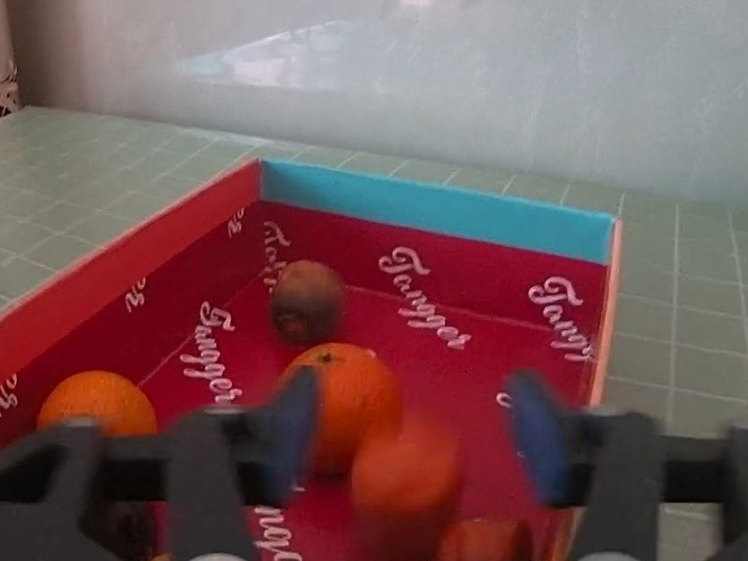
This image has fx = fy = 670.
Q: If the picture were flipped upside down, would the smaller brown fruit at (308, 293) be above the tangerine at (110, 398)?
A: no
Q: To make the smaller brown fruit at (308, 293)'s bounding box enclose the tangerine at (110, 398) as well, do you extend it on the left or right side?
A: left
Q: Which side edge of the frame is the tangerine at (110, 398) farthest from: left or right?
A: right
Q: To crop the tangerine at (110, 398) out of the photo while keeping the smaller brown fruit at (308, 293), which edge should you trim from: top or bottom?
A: bottom
